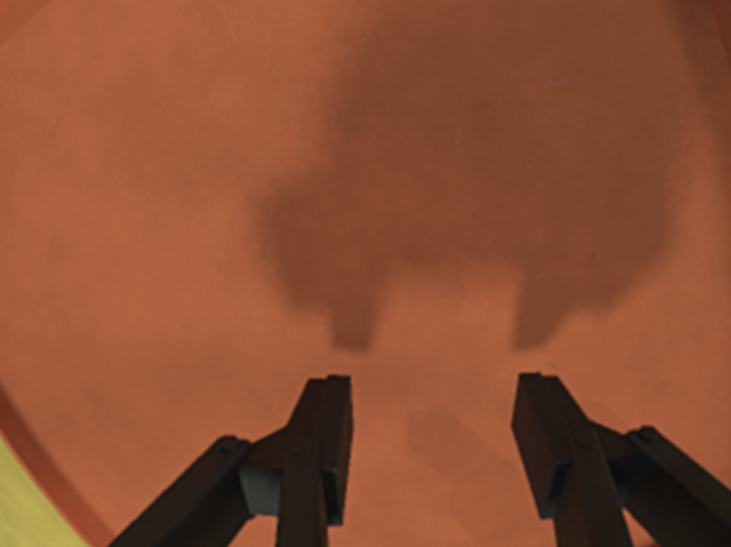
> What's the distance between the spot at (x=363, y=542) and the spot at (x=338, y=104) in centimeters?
roughly 15.8 centimeters
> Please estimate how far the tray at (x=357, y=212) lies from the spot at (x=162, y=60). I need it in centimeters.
roughly 7.0 centimeters
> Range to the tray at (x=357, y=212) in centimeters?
roughly 12.5 centimeters
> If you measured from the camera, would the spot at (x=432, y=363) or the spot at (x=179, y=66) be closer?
the spot at (x=179, y=66)
